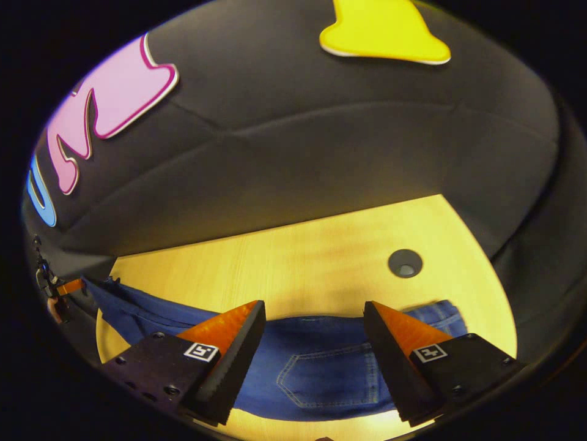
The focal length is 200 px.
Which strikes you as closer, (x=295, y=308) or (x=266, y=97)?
(x=266, y=97)

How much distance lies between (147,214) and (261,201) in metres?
0.225

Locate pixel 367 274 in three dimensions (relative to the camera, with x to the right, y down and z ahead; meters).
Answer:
(0.106, 0.088, 0.260)

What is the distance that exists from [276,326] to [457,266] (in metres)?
0.281

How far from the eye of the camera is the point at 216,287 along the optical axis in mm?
334

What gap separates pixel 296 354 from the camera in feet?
0.631

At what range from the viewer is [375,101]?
0.529ft

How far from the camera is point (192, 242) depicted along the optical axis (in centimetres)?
39.9

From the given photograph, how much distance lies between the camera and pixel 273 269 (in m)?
0.324

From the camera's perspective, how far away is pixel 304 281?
0.289m

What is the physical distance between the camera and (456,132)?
18.4 centimetres

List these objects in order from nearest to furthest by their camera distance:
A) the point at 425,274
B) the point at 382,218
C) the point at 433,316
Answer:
the point at 433,316 < the point at 425,274 < the point at 382,218

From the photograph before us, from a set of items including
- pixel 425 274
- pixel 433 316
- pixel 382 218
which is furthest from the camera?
pixel 382 218

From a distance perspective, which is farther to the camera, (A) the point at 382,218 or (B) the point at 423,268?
(A) the point at 382,218

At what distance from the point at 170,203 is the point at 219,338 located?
0.271 m

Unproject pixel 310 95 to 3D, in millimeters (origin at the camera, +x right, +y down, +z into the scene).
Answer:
(15, -142, 159)

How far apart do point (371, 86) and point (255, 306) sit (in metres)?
0.253

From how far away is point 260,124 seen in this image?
0.186 metres

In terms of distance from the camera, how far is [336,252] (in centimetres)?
30.5

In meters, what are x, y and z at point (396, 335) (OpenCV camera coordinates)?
(0.055, 0.071, 0.078)

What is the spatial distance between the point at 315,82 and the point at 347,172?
0.480 feet

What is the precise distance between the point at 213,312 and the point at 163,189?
0.807 feet

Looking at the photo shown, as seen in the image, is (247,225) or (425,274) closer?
(425,274)
